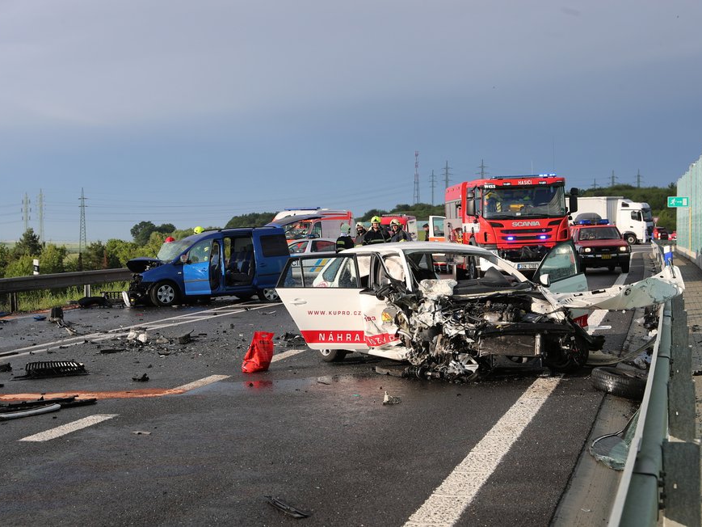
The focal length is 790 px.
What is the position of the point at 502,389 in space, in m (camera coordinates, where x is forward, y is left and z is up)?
(8.04, -1.54, -1.28)

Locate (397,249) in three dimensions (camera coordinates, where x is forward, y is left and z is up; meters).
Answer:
(9.57, -0.56, 0.17)

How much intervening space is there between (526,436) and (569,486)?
4.00 ft

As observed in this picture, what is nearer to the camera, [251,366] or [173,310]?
[251,366]

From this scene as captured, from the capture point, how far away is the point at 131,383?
9.10 metres

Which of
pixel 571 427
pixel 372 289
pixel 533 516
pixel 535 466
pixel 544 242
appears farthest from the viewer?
pixel 544 242

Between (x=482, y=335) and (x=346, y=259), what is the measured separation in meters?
2.43

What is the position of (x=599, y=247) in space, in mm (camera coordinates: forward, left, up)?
(26235, -8217, 521)

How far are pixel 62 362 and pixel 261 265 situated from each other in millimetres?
10207

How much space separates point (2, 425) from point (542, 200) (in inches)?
676

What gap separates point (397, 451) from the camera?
5.84m

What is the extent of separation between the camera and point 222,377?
940 cm

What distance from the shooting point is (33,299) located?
24356 mm

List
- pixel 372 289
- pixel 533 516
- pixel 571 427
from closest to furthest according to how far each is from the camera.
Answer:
pixel 533 516, pixel 571 427, pixel 372 289

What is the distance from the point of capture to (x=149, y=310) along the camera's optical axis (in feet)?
60.8

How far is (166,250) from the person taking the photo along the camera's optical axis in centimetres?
2108

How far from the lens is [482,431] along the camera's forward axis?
6.37m

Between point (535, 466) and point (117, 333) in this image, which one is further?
point (117, 333)

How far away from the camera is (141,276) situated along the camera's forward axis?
64.5ft

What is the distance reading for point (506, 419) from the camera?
22.0 feet

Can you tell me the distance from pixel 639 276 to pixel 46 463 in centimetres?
2268

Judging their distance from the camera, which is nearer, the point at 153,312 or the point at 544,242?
the point at 153,312

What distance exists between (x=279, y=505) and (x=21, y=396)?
4.91m
